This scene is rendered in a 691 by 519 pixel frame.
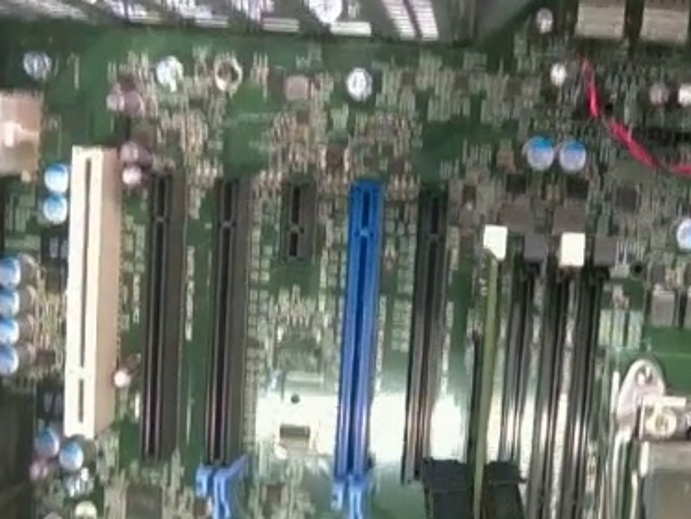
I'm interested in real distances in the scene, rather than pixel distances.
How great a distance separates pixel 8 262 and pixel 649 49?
0.671 feet

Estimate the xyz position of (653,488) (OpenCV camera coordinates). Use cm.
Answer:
(9.4, 7.1, 21.8)

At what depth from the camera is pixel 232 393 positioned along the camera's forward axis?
235 mm

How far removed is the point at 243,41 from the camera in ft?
0.73

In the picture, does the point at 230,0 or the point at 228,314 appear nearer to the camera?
the point at 230,0

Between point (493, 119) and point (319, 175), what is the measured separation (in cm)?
5.6

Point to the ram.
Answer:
(486, 364)

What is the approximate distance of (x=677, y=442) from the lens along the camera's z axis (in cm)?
21.2

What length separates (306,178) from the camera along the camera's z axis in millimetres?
225

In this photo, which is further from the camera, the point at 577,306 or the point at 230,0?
the point at 577,306

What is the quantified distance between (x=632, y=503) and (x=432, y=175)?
4.66 inches

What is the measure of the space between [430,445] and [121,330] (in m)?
0.10

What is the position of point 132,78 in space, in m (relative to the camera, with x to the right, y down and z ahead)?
(-0.065, -0.056, 0.231)

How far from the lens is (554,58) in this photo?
0.21m

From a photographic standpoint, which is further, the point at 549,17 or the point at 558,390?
the point at 558,390

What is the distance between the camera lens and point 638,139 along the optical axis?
0.21m

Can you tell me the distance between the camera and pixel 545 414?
0.22 metres

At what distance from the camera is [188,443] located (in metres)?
0.24
